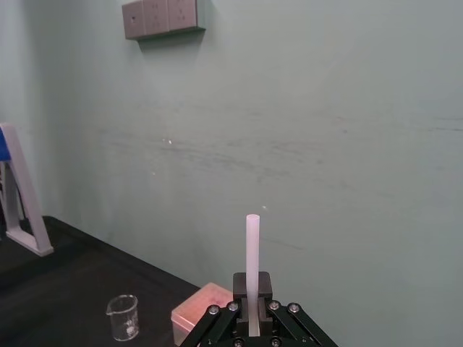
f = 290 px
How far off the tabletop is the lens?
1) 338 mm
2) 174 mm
1) 338 mm
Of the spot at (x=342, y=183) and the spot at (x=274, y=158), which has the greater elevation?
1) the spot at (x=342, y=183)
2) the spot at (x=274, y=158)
2) the spot at (x=274, y=158)
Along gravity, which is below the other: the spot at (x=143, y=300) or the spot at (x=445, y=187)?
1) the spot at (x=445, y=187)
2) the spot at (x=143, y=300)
2) the spot at (x=143, y=300)
